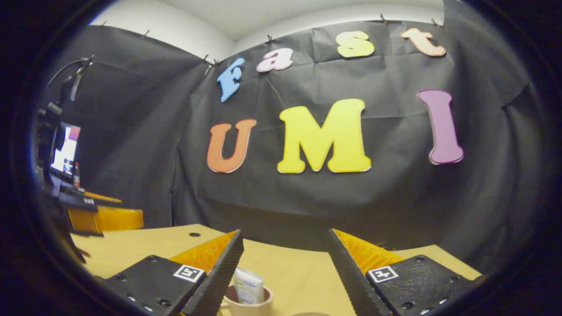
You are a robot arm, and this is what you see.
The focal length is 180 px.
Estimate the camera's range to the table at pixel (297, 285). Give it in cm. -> 30.0
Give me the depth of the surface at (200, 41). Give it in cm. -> 126.5
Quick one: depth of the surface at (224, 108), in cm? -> 95.2
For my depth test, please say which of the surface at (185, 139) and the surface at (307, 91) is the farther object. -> surface at (185, 139)
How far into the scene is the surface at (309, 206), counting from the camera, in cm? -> 54.0
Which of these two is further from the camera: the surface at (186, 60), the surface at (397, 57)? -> surface at (186, 60)
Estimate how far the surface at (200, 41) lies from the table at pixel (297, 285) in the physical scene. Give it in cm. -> 218.0
